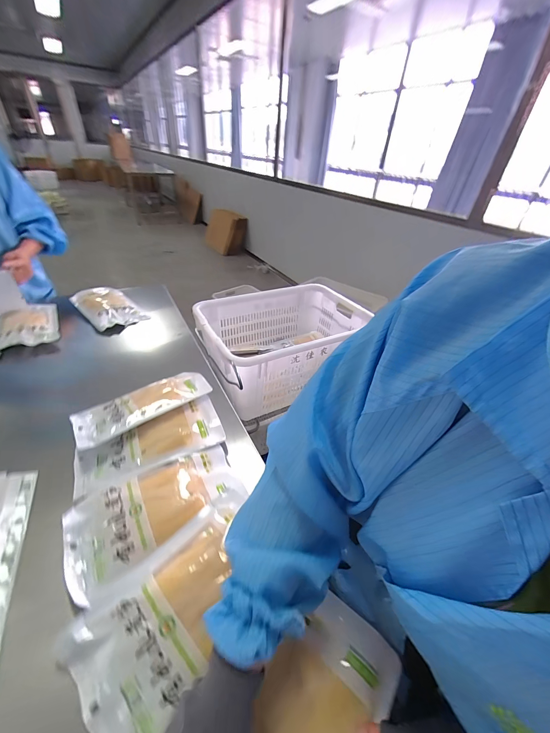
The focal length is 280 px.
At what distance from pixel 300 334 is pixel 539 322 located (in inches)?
48.66

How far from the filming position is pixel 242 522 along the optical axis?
32.4 cm

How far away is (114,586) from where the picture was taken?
355 mm

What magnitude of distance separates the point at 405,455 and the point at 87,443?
506mm

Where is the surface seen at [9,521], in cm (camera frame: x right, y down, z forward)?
(-39.5, 23.0, 42.0)

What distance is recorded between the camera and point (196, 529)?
40.4 centimetres

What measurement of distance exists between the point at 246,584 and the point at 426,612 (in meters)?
0.15

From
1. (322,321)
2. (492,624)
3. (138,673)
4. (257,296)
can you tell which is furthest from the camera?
(322,321)

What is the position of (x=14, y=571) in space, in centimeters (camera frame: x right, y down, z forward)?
(-34.8, 27.4, 37.7)

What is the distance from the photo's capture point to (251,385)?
2.768ft

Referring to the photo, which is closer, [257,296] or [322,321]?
[257,296]

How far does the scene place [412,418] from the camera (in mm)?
198

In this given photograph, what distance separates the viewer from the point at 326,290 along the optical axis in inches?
49.89

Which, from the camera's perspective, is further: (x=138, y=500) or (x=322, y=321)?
(x=322, y=321)

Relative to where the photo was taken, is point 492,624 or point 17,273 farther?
point 17,273

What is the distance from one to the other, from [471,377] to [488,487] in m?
0.07

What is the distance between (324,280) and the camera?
223.5 cm

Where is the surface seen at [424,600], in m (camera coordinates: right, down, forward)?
(0.101, 0.157, 0.190)

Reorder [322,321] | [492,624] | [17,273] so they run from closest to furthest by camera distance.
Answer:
[492,624], [17,273], [322,321]

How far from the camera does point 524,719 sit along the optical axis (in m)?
0.17

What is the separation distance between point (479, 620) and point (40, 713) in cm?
62.6

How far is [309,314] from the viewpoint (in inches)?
53.59

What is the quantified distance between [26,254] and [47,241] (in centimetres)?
10.8
